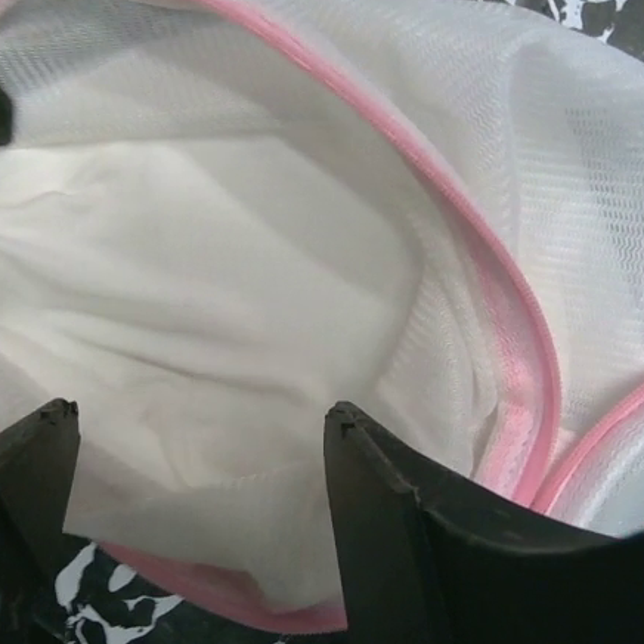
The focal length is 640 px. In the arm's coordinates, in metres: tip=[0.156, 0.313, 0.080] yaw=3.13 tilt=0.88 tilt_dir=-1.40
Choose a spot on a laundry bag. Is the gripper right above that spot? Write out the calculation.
Laundry bag: at (340, 192)
Where the gripper would land: (230, 396)
Offset right in the image ≈ 0.032 m
Offset up in the image ≈ 0.057 m
Image right, in the arm's axes = (cos(yaw), sin(yaw)) = (cos(3.13), sin(3.13)) = (-1.000, 0.012)
Image up, in the arm's axes = (-sin(yaw), cos(yaw)) = (-0.012, -1.000)
Move = offset right × image right + offset up × image up = 0.032 × (-1.000, 0.012) + 0.057 × (-0.012, -1.000) = (-0.033, -0.057) m
New position = tip + move = (0.156, 0.313) + (-0.033, -0.057) = (0.123, 0.256) m
Length of the move = √((-0.033)² + (-0.057)²) = 0.066 m
Lined up (within 0.02 m)? 0.066 ≥ 0.02, so no
